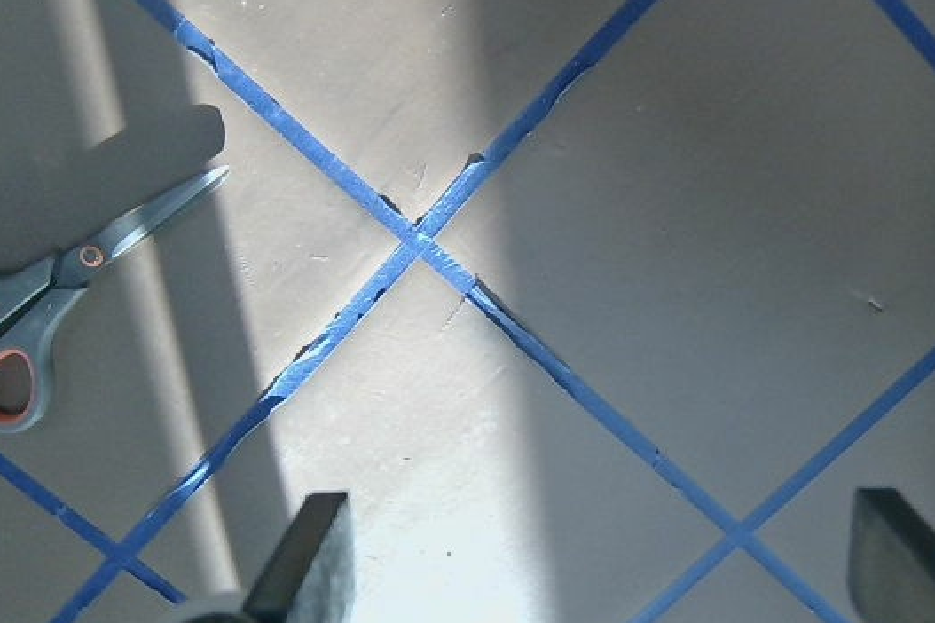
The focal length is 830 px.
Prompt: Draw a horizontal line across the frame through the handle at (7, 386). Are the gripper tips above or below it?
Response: Below

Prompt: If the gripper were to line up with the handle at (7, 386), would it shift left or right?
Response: Left

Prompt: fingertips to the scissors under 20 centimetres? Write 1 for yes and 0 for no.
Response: 0

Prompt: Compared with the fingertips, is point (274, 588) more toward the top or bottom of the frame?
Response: Bottom

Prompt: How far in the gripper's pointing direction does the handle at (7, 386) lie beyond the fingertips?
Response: 23.9 centimetres

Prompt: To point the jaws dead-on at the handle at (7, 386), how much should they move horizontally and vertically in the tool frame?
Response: Left 28.2 centimetres, then down 5.6 centimetres

